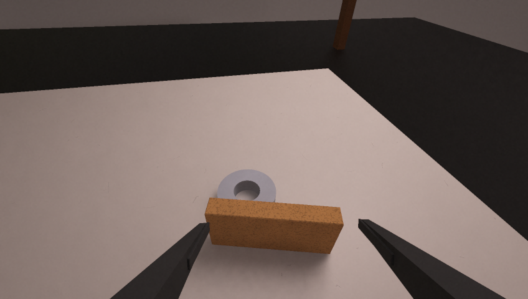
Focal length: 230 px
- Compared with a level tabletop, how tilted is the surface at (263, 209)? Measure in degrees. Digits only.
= 0
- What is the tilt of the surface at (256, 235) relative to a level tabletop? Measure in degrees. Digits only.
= 90
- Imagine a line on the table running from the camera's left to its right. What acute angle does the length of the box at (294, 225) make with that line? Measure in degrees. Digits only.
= 4
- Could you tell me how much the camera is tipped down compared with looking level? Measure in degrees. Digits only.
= 41
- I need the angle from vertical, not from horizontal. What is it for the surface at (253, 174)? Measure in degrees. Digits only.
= 90
